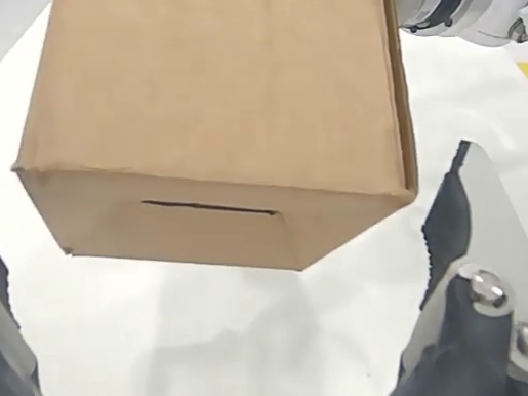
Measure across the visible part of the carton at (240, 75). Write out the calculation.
Real size ~ 7.8 cm
Edges: (35, 82), (403, 71)
Size in the image = sqrt((403 - 35)**2 + (82 - 71)**2) = 368 px
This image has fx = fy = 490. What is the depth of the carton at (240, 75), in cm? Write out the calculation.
Distance = focal length * real size / size in the image = 490 * 7.8 / 368 = 10.4 cm
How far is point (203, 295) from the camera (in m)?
0.326
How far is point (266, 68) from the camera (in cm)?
10.5
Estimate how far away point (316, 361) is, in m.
0.292
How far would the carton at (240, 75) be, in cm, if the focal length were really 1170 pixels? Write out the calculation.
Distance = focal length * real size / size in the image = 1170 * 7.8 / 368 = 24.8 cm
